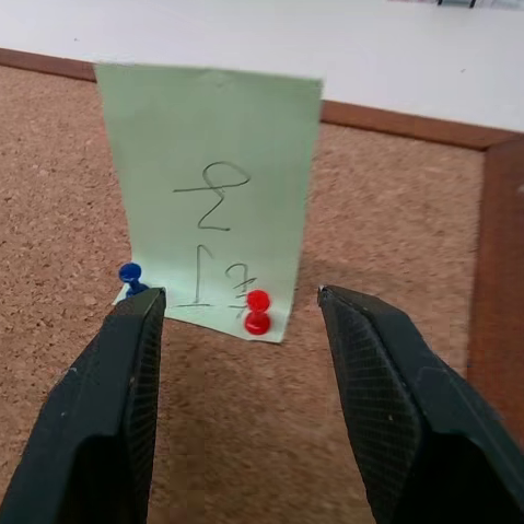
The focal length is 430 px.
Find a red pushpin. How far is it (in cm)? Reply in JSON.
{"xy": [256, 323], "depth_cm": 11.7}
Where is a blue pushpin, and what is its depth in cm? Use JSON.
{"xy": [130, 272], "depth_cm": 11.9}
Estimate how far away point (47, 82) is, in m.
0.236
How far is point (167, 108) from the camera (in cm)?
9.9
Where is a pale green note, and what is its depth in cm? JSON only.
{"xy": [212, 147], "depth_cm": 10.2}
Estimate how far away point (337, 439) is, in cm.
9.6
